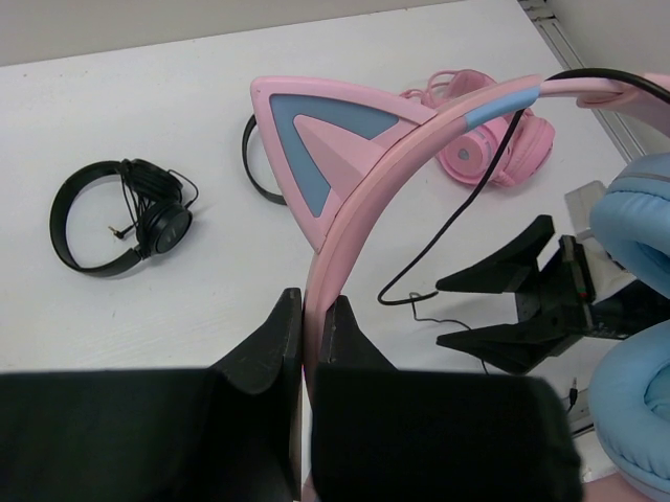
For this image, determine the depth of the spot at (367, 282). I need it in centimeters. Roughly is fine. About 54 cm from the camera.
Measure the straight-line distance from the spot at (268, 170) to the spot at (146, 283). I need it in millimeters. Looks like 225 mm.
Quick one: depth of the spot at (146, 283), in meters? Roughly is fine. Approximately 0.51 m.
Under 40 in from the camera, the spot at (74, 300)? yes
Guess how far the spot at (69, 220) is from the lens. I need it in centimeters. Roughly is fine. It's roughly 53 cm from the lens.
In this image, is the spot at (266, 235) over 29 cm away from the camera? yes
